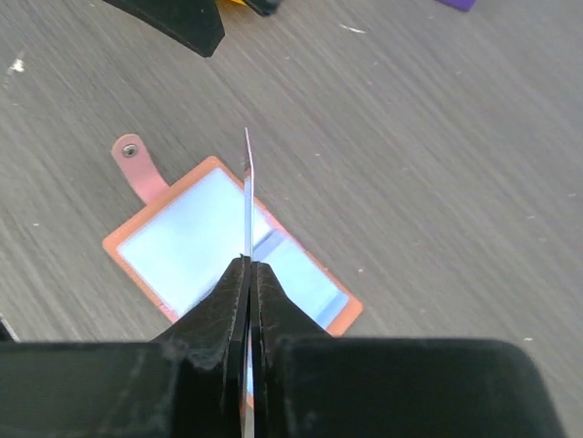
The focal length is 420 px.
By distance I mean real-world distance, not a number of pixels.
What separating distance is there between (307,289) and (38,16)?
11.88 inches

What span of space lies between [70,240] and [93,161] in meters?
0.06

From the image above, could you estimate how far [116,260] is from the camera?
274mm

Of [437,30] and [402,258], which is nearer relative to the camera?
[402,258]

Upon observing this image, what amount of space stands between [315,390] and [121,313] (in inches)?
10.39

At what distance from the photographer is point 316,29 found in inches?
15.62

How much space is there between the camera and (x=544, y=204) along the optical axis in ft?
1.31

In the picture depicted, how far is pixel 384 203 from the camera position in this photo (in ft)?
1.15

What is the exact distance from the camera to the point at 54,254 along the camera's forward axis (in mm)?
266

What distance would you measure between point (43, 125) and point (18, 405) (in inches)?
12.58

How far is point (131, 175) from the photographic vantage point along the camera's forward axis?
0.929 ft

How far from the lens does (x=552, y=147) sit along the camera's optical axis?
42.7 cm

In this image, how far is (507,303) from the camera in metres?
0.35

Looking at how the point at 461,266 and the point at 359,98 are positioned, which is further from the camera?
the point at 359,98

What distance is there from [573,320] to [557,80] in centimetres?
25.3

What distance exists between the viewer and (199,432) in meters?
0.05

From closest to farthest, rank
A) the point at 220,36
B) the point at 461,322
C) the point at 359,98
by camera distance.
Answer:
1. the point at 220,36
2. the point at 461,322
3. the point at 359,98

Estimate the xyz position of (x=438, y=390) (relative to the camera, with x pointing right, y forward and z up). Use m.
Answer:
(0.011, 0.032, -0.013)

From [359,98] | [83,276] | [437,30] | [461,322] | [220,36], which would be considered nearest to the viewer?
[220,36]

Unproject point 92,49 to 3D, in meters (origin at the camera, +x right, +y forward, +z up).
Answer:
(-0.159, 0.325, 0.135)

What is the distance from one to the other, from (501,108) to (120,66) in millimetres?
353

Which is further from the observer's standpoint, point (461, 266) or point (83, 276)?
point (461, 266)

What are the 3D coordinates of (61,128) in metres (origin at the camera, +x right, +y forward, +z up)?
(-0.169, 0.296, 0.066)
